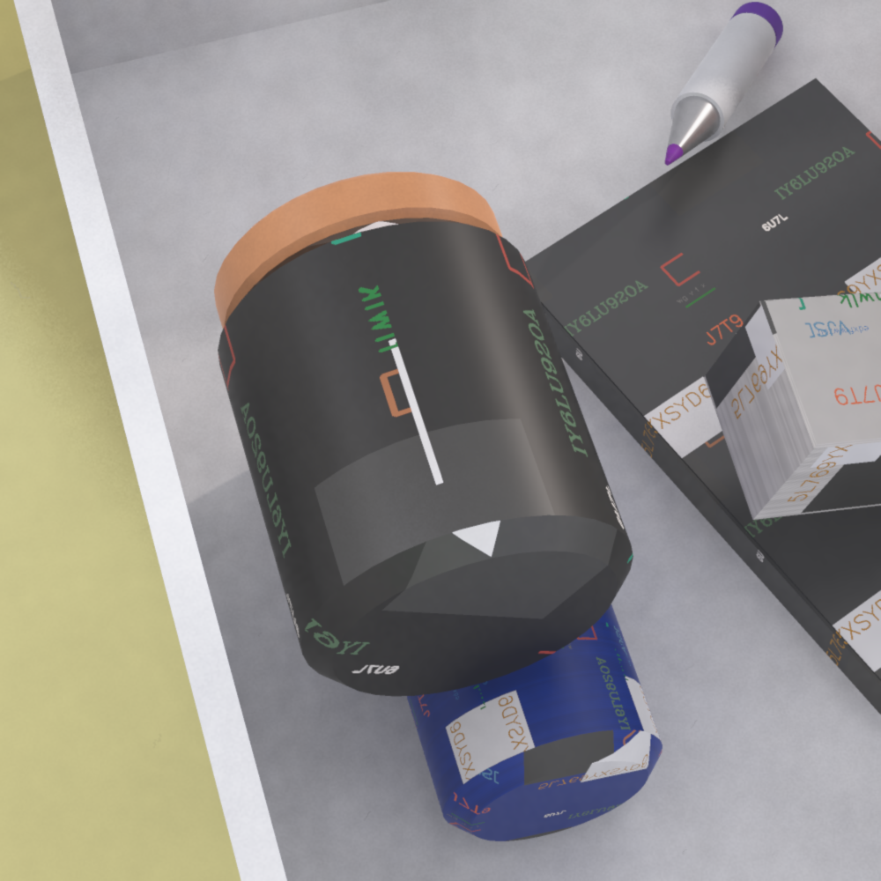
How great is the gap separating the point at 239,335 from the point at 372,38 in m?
0.228

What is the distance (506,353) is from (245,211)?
0.207 metres

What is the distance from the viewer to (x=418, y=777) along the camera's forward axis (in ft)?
2.074

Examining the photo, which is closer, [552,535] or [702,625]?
[552,535]

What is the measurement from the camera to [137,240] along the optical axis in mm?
719

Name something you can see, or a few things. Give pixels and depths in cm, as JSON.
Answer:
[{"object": "marker", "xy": [722, 77], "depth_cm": 70.7}]

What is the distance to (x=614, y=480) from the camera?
67.7 cm

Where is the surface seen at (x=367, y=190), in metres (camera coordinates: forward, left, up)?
(0.559, 0.018, 0.062)

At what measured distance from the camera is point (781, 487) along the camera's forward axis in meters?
0.595

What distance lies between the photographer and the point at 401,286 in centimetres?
54.1

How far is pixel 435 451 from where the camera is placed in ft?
1.702

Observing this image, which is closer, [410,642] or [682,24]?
[410,642]

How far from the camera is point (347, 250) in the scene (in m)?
0.547

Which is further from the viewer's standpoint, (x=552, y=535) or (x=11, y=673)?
(x=11, y=673)

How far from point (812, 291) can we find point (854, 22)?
0.396ft

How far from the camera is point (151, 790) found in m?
0.634

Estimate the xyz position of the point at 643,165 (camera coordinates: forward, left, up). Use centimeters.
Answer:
(73.2, -6.6, 9.0)

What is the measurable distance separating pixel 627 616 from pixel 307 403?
0.159m
